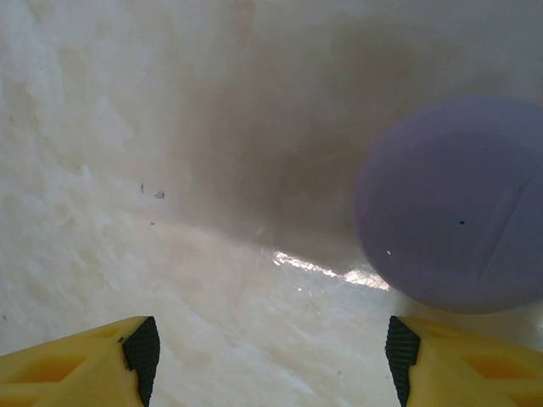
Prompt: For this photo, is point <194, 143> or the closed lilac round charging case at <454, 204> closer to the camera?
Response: the closed lilac round charging case at <454, 204>

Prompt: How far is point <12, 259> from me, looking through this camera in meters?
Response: about 0.202 m

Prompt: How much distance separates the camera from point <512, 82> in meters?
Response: about 0.074 m

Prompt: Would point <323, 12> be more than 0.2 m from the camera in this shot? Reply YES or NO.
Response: NO

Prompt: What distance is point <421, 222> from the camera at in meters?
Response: about 0.088 m

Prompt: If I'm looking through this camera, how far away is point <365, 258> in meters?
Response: about 0.100 m

